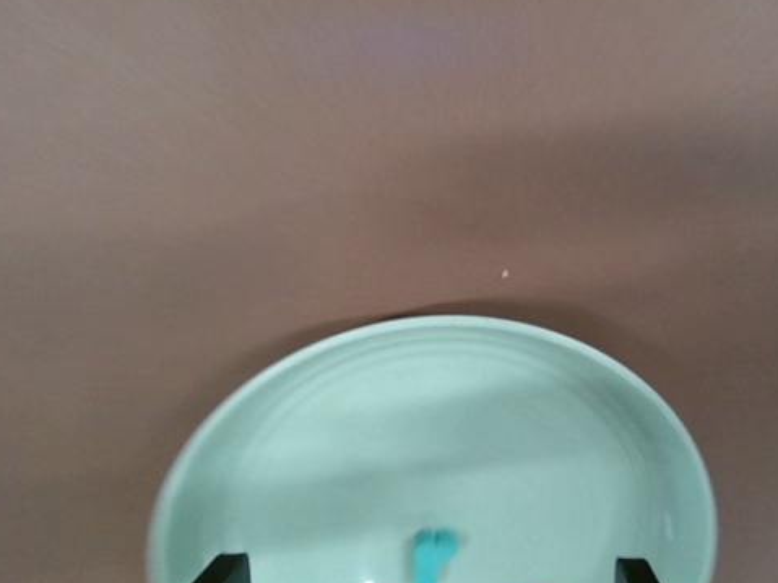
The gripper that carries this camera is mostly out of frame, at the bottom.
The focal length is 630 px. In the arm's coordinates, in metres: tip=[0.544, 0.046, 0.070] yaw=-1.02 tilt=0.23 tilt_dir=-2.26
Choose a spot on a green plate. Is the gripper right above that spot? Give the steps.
Green plate: pixel (606, 423)
Where the gripper would land: (433, 446)
Offset right in the picture ≈ 0.062 m
Offset up in the picture ≈ 0.009 m
Picture right, in the arm's axes = (cos(yaw), sin(yaw)) = (cos(-1.02), sin(-1.02)) = (0.523, -0.852)
Picture up, in the arm's axes = (-sin(yaw), cos(yaw)) = (0.852, 0.523)
Move = offset right · picture right + offset up · picture up = 0.062 · (0.523, -0.852) + 0.009 · (0.852, 0.523) = (0.040, -0.048) m
Goal = tip + move = (0.544, 0.046) + (0.040, -0.048) = (0.584, -0.002) m
Length of the move = √(0.040² + (-0.048)²) = 0.062 m
Lined up (within 0.02 m)? 0.062 ≥ 0.02, so no
